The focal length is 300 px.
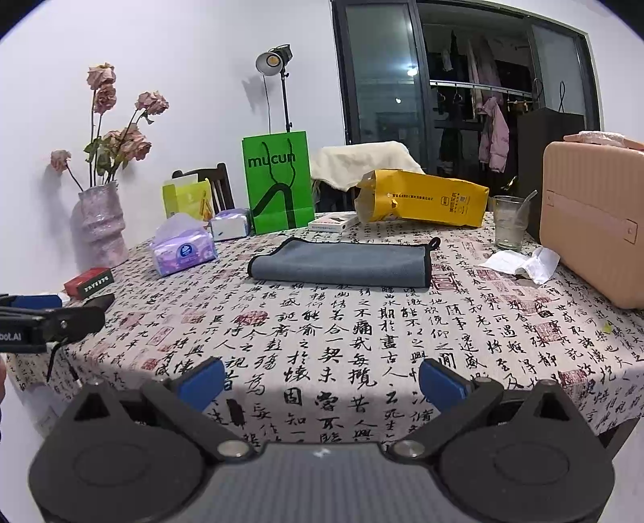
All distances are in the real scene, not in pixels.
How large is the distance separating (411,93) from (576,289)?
7.061 feet

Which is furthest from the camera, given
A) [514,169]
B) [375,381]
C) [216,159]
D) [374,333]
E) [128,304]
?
[514,169]

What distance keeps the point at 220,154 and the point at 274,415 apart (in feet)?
5.00

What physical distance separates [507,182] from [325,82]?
295.0 centimetres

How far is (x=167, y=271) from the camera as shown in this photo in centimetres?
55.4

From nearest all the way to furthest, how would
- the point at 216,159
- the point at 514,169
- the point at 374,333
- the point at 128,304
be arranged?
the point at 374,333, the point at 128,304, the point at 216,159, the point at 514,169

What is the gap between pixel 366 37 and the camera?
1685mm

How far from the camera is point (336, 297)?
414 millimetres

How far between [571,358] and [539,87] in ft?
8.56

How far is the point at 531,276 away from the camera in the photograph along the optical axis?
1.255 feet

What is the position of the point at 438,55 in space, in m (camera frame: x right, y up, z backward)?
(1.284, 2.625, -2.412)

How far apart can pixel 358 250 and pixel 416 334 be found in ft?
0.90

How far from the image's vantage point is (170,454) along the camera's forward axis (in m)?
0.05

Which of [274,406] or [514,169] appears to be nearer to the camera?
[274,406]

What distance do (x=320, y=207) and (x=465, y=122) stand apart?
237.6cm

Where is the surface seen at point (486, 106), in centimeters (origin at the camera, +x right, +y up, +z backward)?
(160.3, 180.4, -223.9)

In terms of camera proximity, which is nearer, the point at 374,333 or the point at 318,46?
the point at 374,333

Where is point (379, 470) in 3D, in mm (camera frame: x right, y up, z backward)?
(10, -35, -49)

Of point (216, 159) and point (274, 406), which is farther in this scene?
point (216, 159)

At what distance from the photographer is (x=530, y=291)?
1.213 feet

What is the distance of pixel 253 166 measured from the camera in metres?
0.71

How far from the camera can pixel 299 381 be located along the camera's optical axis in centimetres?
26.4

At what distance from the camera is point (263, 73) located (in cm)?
151.1
